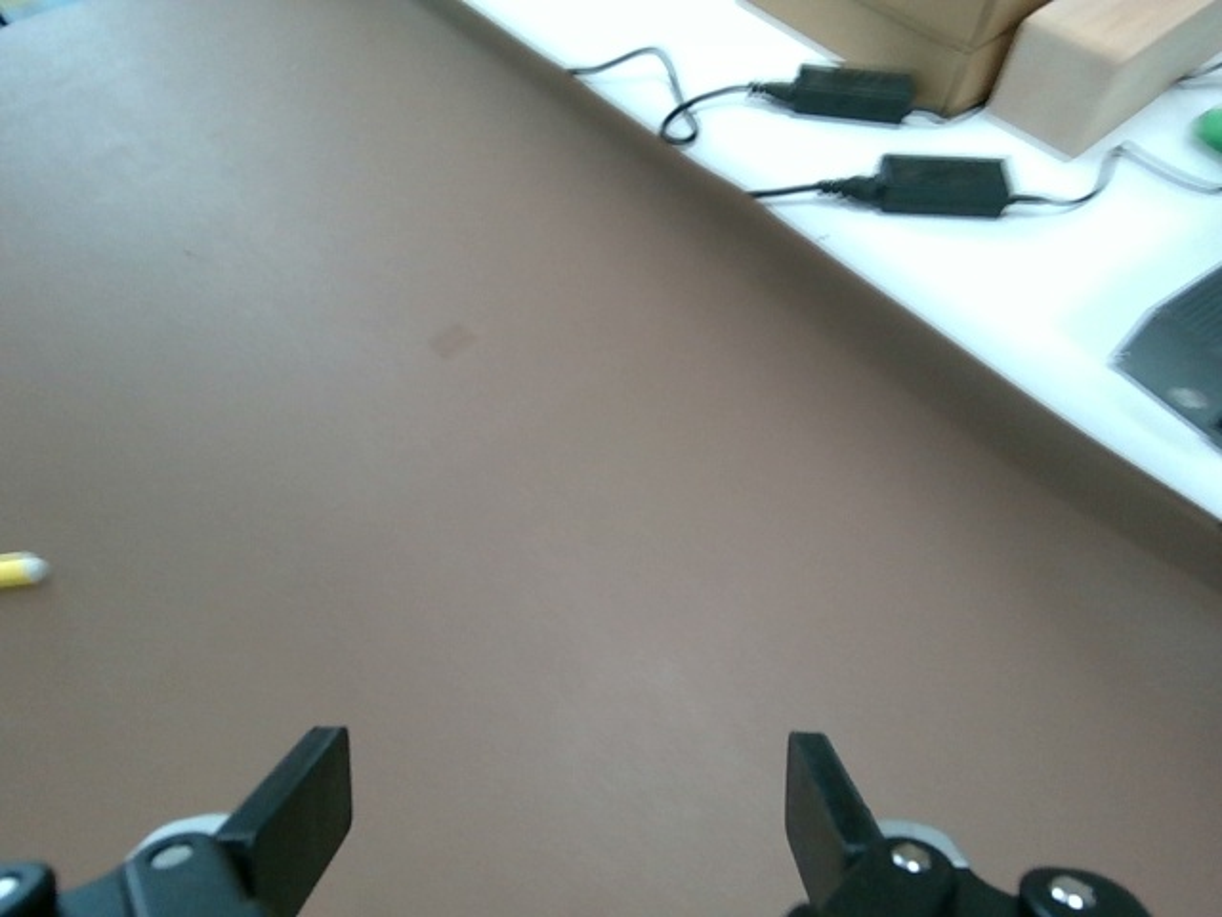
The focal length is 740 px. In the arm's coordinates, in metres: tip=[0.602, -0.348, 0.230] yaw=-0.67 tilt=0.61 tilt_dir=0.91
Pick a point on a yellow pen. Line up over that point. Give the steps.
Yellow pen: pixel (23, 568)
Where the gripper would land: (607, 828)
Gap right in the picture ≈ -0.352 m
Gap up in the picture ≈ 0.147 m
Picture right, in the arm's axes = (cos(yaw), sin(yaw)) = (cos(-0.67), sin(-0.67)) = (0.784, -0.621)
Picture up, in the arm's axes = (-sin(yaw), cos(yaw)) = (0.621, 0.784)
Move = gap right × picture right + gap up × picture up = -0.352 × (0.784, -0.621) + 0.147 × (0.621, 0.784) = (-0.185, 0.334) m
New position = tip + move = (0.602, -0.348) + (-0.185, 0.334) = (0.417, -0.014) m
Length of the move = √((-0.185)² + 0.334²) = 0.382 m
Already lined up (within 0.02 m)? 0.382 ≥ 0.02, so no
